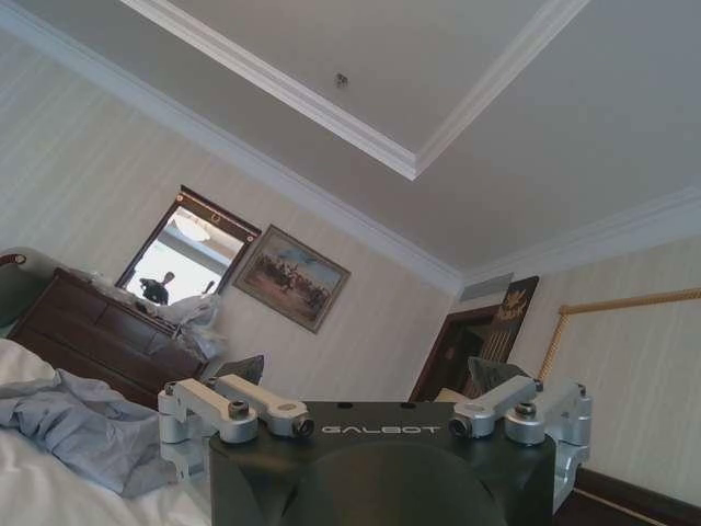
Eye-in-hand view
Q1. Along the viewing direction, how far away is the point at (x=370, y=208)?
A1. 3.60 m.

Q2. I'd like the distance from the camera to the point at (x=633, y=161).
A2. 1.93 m.

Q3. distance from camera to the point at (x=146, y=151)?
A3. 3.50 m.

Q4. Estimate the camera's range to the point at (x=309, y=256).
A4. 3.62 m.

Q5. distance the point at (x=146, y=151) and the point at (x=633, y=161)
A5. 3.36 m.

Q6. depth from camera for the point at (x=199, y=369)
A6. 2.83 m.

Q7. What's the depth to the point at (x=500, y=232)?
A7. 2.98 m.

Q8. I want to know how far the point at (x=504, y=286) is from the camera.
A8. 3.10 m.

